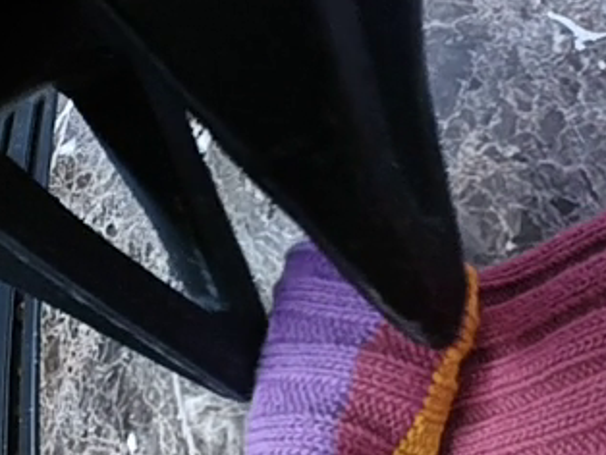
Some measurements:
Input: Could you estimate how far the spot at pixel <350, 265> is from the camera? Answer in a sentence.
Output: The spot at pixel <350, 265> sits 2.9 inches from the camera.
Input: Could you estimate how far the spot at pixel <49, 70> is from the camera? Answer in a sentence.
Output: The spot at pixel <49, 70> sits 3.6 inches from the camera.
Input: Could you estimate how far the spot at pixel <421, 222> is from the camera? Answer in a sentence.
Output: The spot at pixel <421, 222> sits 3.0 inches from the camera.
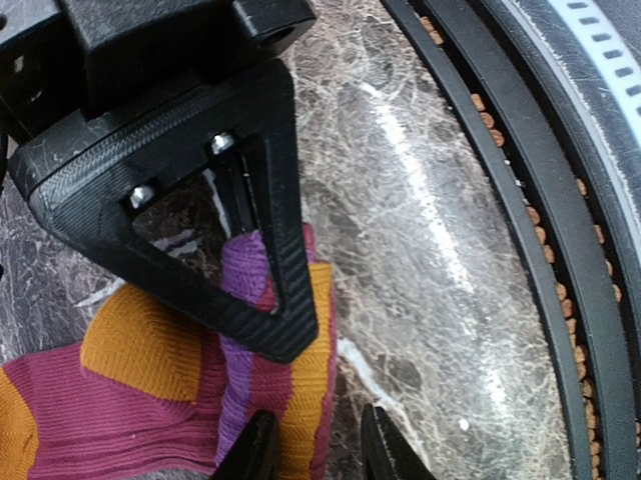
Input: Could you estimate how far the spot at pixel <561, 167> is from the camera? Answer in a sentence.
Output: The spot at pixel <561, 167> sits 4.4 inches from the camera.
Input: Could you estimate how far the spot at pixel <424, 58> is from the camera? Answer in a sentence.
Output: The spot at pixel <424, 58> sits 4.9 inches from the camera.
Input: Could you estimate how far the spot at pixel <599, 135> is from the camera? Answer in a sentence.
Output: The spot at pixel <599, 135> sits 4.2 inches from the camera.
